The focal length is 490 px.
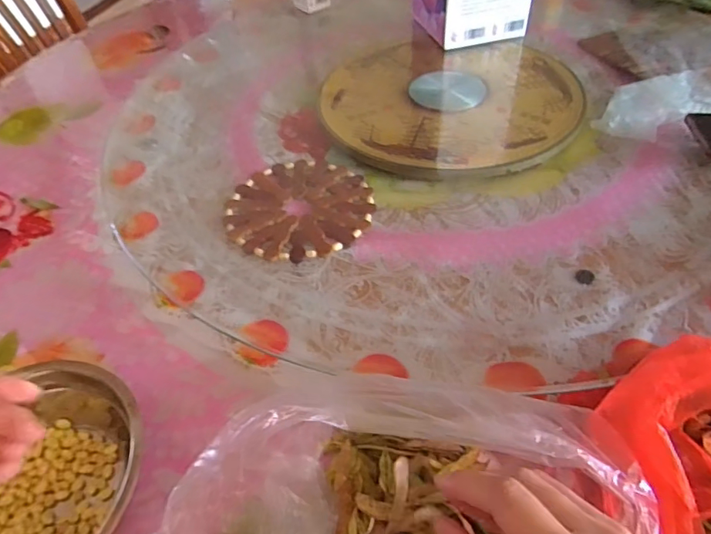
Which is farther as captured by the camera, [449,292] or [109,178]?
[109,178]

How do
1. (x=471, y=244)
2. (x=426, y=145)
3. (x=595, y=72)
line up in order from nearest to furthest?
(x=471, y=244), (x=426, y=145), (x=595, y=72)

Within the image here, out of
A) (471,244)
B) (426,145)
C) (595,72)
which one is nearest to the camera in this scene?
(471,244)

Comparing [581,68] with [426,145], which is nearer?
[426,145]

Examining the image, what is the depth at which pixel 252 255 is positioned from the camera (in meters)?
0.48

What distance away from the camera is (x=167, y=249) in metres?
0.50

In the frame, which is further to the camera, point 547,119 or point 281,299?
point 547,119

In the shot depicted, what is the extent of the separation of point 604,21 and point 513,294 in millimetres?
627

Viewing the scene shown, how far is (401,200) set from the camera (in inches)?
20.91

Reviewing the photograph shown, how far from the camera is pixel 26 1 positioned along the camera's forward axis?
1162 mm

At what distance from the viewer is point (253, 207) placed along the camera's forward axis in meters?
0.53

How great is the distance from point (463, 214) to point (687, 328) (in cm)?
21.4

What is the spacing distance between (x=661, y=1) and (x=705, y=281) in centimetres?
53.4

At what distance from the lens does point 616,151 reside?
20.99 inches

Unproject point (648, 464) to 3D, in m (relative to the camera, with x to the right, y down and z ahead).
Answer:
(0.161, 0.109, 0.271)

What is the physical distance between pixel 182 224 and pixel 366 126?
0.24 metres

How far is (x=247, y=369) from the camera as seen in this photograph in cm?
41.5

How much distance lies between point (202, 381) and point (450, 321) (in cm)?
21.7

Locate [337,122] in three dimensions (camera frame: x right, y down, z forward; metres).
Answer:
(-0.022, -0.176, 0.600)

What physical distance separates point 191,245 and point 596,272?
0.39 meters

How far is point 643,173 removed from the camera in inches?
20.14

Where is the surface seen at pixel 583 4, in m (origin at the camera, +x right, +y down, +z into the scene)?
(0.392, -0.451, 0.845)

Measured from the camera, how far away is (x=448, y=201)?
508mm
